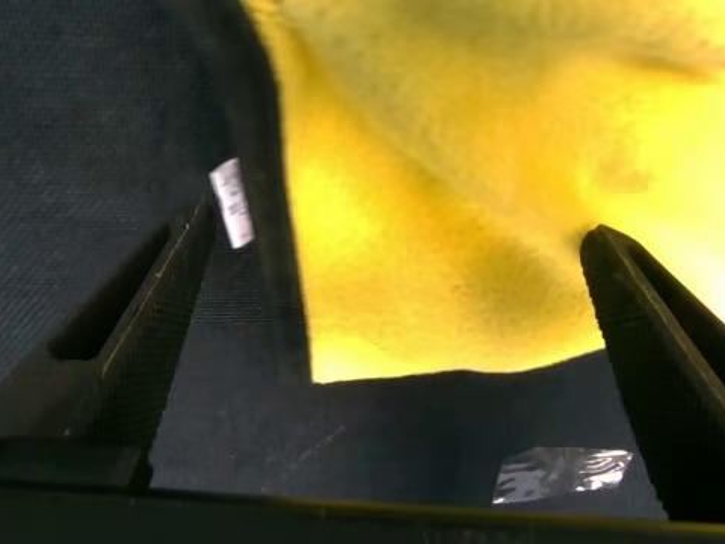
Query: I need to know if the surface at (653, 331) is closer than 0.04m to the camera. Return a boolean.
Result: False
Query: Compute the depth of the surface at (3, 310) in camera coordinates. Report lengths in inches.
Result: 5.4in.
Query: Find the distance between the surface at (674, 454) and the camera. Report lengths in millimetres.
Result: 84mm.
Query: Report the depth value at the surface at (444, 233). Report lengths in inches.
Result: 5.4in.
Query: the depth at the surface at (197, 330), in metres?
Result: 0.149m.
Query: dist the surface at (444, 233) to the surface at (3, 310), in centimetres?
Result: 12.8cm.
